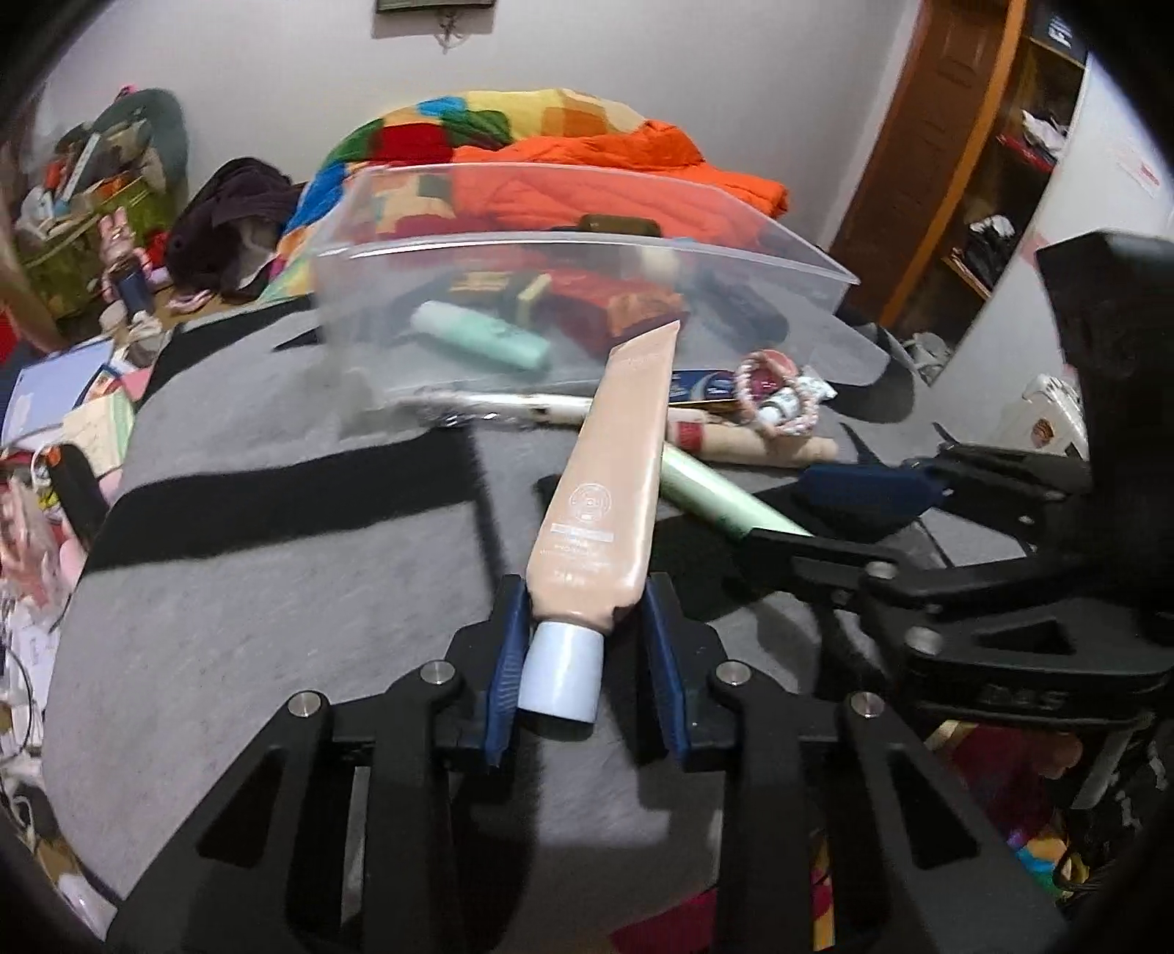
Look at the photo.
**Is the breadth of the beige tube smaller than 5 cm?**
Yes.

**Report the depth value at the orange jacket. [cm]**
54.5 cm.

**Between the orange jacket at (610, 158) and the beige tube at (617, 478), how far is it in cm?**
61.8 cm.

